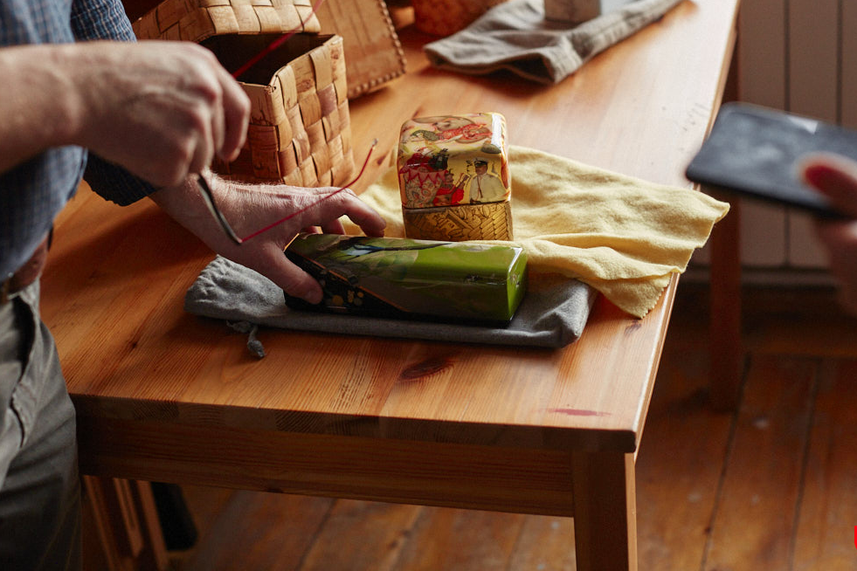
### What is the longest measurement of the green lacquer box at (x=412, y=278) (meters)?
0.19

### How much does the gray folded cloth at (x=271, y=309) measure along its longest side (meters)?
0.32

